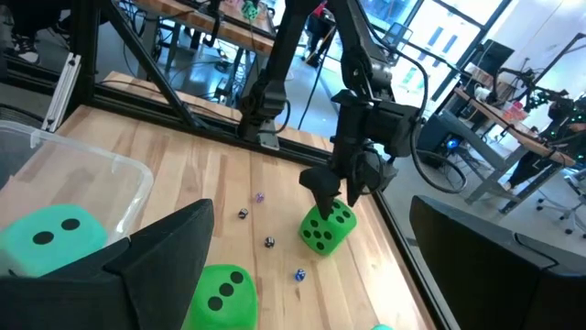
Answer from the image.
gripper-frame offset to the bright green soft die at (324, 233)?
4.9 cm to the right / 25.3 cm down / 36.6 cm forward
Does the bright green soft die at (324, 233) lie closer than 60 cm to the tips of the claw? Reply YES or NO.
YES
